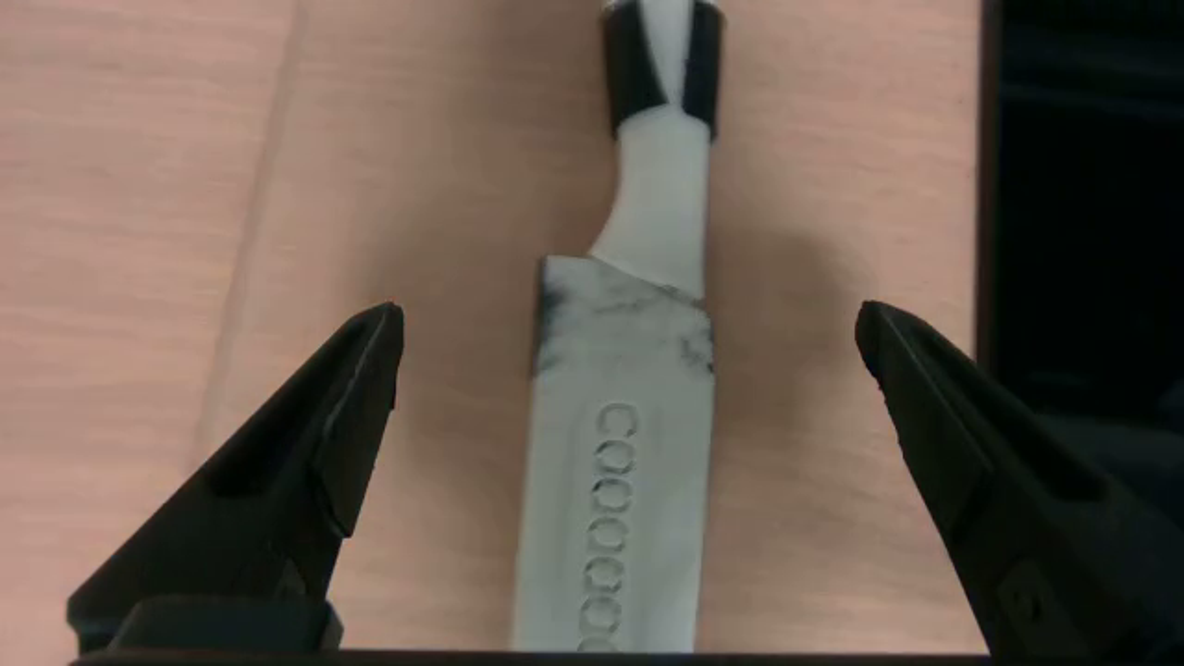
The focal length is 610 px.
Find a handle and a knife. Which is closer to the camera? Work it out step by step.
Handle: at (663, 34), depth: about 15.2 cm
Knife: at (615, 505), depth: about 13.1 cm
Depths: 13.1 < 15.2
Closer: knife
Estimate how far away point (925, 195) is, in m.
0.171
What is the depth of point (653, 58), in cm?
15.2
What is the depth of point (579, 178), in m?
0.170
